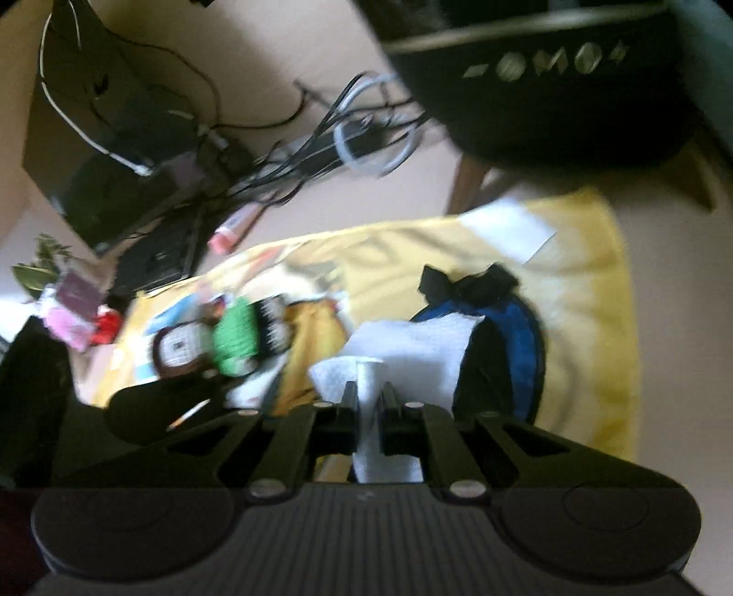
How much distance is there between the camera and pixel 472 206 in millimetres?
249

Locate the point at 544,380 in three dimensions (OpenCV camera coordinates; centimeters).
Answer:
(9.3, 3.8, 15.7)

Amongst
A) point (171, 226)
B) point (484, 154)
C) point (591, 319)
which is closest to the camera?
point (591, 319)

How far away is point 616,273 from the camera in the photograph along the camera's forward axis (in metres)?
0.161

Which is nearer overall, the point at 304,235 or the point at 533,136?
the point at 533,136

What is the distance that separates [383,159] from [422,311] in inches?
9.15

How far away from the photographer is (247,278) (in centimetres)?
36.7

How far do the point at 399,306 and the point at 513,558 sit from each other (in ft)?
0.667

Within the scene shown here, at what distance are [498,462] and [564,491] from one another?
0.072ft

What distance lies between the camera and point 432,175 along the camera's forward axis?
30.5 centimetres

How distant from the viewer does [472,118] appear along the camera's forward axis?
159mm

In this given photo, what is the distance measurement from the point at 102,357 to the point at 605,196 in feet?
2.707

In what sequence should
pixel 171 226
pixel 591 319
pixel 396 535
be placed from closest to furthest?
pixel 396 535 < pixel 591 319 < pixel 171 226

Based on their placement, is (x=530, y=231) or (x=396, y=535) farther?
(x=530, y=231)

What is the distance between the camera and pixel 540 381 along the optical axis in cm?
15.5

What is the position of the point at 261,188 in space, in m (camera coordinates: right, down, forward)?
(-0.160, -0.180, 0.485)

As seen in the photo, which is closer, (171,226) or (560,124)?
(560,124)

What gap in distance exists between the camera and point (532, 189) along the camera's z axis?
0.229 m

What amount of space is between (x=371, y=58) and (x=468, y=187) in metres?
0.253

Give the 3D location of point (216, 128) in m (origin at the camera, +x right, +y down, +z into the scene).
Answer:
(-0.255, -0.303, 0.485)

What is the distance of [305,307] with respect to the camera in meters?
0.284

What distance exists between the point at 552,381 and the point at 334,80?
432 millimetres

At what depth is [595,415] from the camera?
0.435 ft
